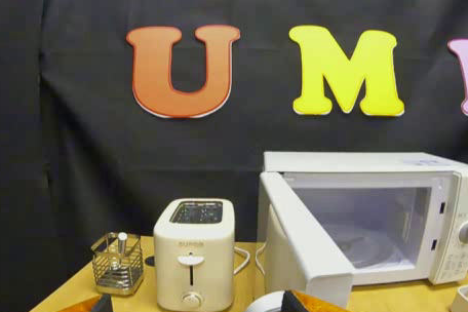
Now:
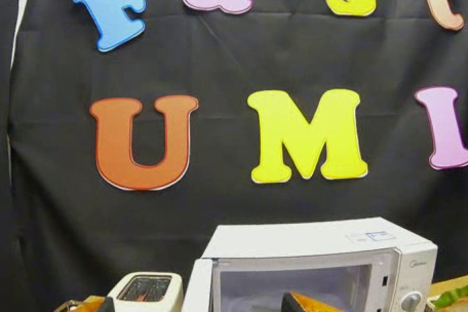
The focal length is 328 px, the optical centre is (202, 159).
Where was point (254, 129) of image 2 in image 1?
[295, 61]
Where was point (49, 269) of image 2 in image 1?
[78, 206]
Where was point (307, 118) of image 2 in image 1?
[347, 54]
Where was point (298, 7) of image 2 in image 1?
out of view
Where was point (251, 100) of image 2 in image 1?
[293, 33]
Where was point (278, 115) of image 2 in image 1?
[319, 49]
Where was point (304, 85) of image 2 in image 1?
[343, 24]
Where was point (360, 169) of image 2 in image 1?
[397, 108]
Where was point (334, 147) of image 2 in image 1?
[372, 84]
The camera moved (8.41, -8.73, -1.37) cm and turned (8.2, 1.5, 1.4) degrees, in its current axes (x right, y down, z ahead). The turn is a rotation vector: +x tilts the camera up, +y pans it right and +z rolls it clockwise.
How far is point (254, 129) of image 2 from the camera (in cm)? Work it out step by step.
In image 1: (295, 61)
Lens distortion: too large to triangulate
Depth by eye ≈ 88.5 cm
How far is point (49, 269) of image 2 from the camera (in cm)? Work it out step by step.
In image 1: (78, 206)
Lens distortion: too large to triangulate
Depth by eye ≈ 84.6 cm
